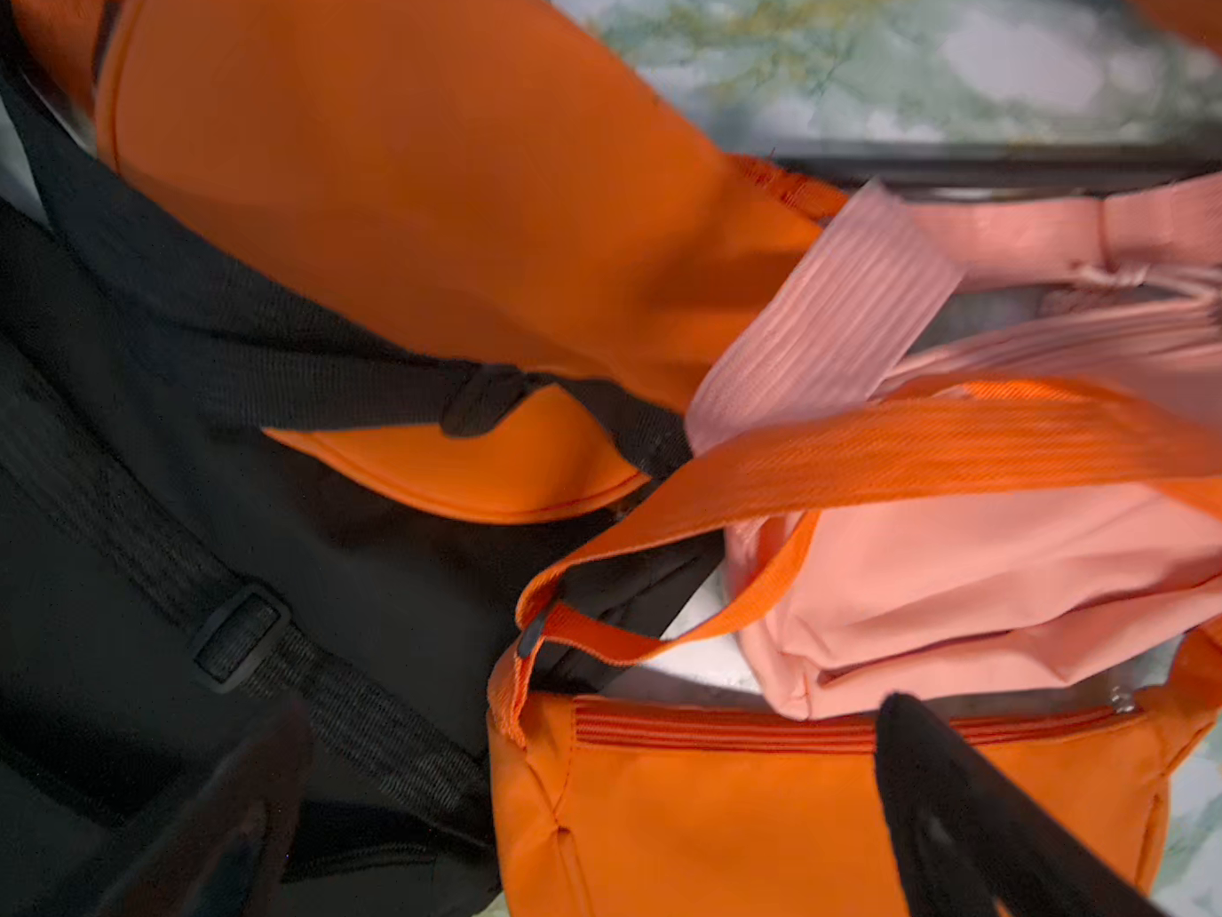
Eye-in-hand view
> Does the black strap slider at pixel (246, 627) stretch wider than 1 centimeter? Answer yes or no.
Yes.
